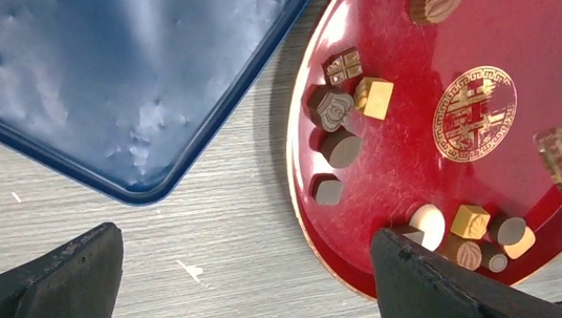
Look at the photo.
**What's the depth to the surface at (228, 103)? Report lengths in mm. Roughly is fine. Reply in plain English.**
Roughly 272 millimetres from the viewpoint.

**Let me know the depth of the blue lid at (81, 39). Report lengths in mm. Roughly is fine. Reply in plain English.**
It's about 235 millimetres away.

**I want to know how far the blue lid at (81, 39) is from the surface at (317, 249). Report lengths in mm. Roughly is fine. Reply in plain English.**
192 millimetres or so.

**need distance the surface at (467, 128) to the surface at (250, 148)
Report lengths in mm. Roughly is fine. Reply in plain English.**
Just about 162 millimetres.

**Which is closer: the surface at (317, 249), the surface at (26, 206)? Reply in plain English.**
The surface at (26, 206) is closest.

**Is the surface at (540, 172) more than 880 millimetres from where the picture was taken? (yes/no)**
No

